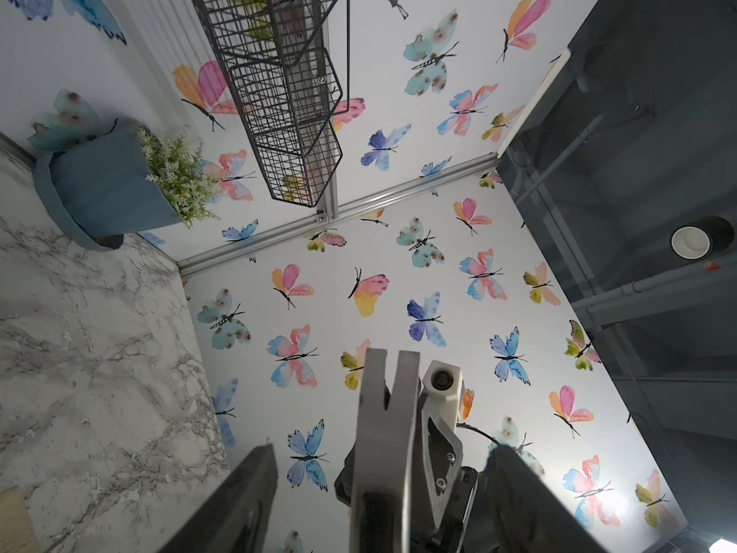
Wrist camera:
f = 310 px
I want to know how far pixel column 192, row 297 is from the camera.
792 mm
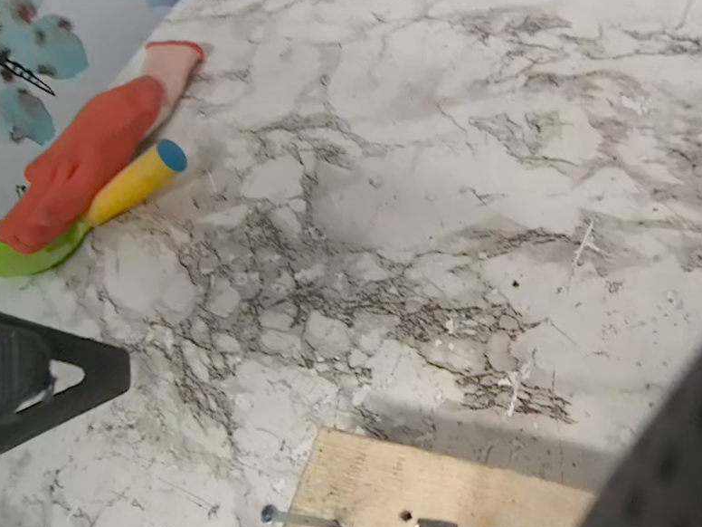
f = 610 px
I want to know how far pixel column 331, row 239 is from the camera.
430 mm
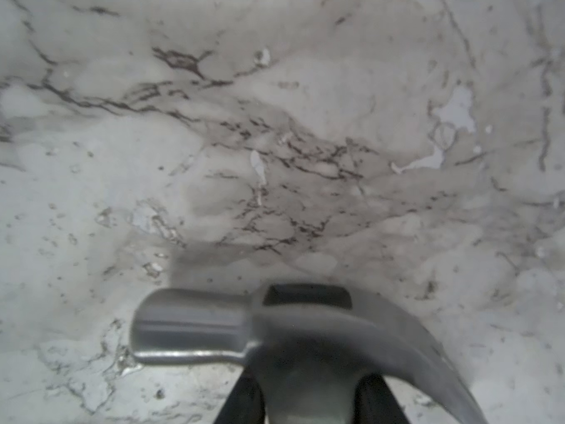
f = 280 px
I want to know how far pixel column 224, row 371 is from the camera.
101 mm
